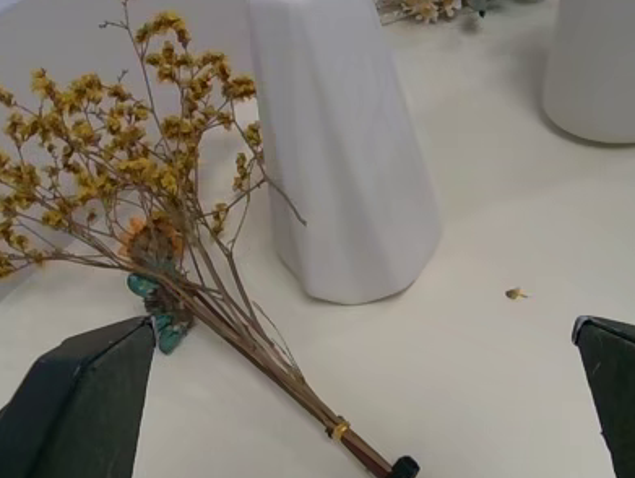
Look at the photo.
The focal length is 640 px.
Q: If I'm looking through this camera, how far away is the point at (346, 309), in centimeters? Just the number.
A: 31.0
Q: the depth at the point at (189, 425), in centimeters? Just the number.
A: 28.1
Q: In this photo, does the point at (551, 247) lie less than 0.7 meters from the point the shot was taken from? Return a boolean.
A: true
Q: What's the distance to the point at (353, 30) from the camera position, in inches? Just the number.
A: 9.3
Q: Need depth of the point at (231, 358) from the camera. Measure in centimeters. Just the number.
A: 30.3
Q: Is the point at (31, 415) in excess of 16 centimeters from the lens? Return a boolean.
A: false
